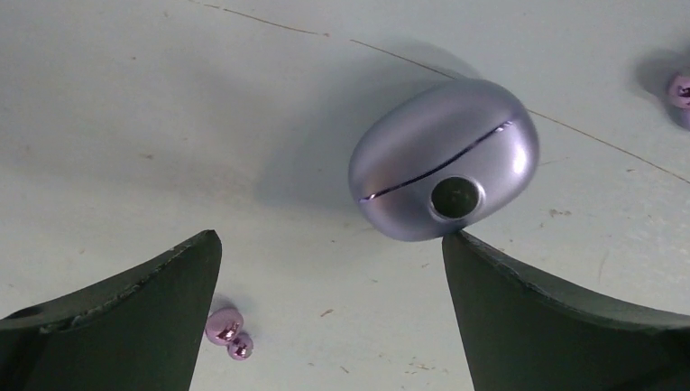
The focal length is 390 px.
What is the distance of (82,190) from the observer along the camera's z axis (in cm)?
17.6

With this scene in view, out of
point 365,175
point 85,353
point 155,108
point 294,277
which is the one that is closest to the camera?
point 85,353

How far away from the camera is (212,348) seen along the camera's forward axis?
20.7 centimetres

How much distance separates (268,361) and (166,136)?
4.99 inches

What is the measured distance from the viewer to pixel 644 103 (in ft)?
0.431

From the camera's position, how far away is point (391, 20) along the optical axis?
0.130 meters

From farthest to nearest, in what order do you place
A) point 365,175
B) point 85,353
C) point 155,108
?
point 155,108 > point 365,175 > point 85,353

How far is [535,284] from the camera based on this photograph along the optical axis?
92 mm

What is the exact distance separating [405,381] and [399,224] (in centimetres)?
10.7

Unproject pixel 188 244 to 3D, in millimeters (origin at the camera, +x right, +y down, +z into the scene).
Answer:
(-49, 15, 121)

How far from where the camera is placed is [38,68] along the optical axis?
0.154 metres

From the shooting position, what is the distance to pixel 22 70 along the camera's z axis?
0.155 metres

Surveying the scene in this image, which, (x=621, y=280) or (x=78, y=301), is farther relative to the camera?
(x=621, y=280)

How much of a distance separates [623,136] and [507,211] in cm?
4.6

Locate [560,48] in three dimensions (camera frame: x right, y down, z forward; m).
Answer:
(0.071, -0.048, 0.128)

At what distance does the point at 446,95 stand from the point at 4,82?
180mm

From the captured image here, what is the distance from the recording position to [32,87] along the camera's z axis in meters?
0.158

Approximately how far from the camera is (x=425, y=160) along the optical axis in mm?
121

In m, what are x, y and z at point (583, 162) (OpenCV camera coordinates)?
(0.086, -0.012, 0.142)

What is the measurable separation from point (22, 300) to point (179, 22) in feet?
0.614

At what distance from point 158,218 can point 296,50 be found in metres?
0.101

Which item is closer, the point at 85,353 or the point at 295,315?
the point at 85,353

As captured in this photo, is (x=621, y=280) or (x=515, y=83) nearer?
(x=515, y=83)
